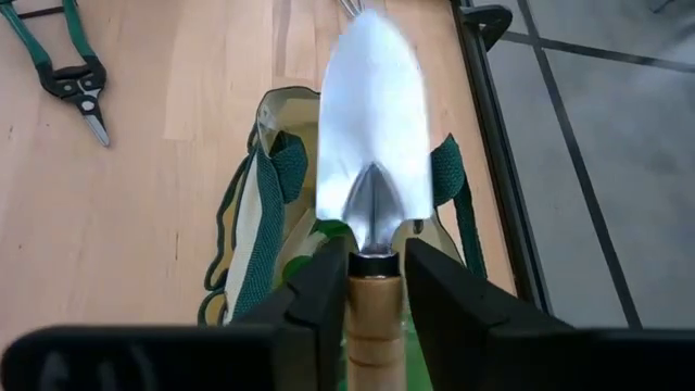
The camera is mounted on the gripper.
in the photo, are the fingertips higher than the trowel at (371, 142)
no

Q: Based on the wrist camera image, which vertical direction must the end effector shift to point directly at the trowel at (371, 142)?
up

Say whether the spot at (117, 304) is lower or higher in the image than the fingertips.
lower

